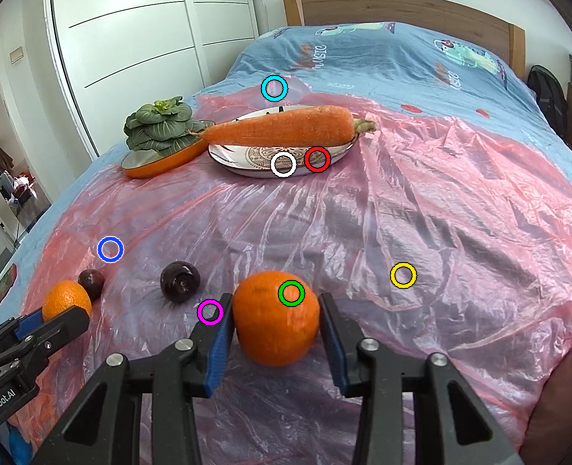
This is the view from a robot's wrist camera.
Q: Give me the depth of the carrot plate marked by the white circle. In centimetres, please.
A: 24.2cm
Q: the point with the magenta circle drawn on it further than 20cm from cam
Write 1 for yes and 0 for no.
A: 0
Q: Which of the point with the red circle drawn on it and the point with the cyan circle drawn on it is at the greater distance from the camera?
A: the point with the cyan circle drawn on it
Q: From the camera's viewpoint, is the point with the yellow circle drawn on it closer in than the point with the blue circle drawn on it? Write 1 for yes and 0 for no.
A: 1
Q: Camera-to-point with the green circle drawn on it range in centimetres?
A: 10.2cm
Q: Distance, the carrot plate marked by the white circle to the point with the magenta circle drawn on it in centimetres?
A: 16.4cm
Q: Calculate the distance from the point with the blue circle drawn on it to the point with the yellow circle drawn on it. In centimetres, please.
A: 24.8cm
